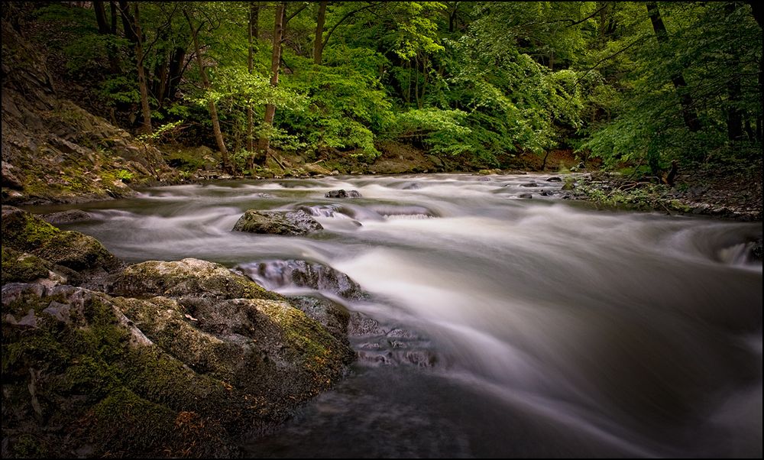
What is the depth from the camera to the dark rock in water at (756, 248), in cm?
425.6
